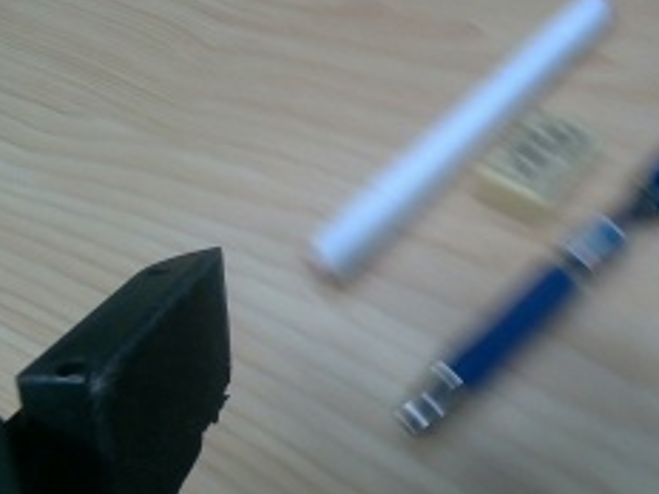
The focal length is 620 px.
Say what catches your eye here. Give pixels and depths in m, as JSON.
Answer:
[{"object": "small tan eraser", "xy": [538, 163], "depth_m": 0.166}, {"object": "blue pen", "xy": [566, 276], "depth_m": 0.146}, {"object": "white stick", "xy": [461, 132], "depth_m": 0.181}]

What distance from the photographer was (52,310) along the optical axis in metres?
0.18

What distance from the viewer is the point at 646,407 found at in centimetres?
13.4

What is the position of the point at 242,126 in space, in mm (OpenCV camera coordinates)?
(-28, -41, 215)

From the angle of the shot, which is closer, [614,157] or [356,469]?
[356,469]

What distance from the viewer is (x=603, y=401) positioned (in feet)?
0.45

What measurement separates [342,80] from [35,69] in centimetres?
12.2

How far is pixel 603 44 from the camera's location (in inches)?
8.26

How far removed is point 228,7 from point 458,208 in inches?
5.63

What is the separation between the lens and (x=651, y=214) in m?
0.16

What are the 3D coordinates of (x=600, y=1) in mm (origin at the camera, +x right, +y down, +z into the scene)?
(94, -86, 206)

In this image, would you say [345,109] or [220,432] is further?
[345,109]

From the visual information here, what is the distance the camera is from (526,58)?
7.67 inches

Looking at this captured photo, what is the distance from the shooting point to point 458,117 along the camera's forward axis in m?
0.18

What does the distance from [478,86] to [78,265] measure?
139 millimetres

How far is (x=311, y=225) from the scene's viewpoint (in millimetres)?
183

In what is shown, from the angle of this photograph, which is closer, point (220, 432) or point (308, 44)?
point (220, 432)

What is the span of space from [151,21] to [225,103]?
0.07 m
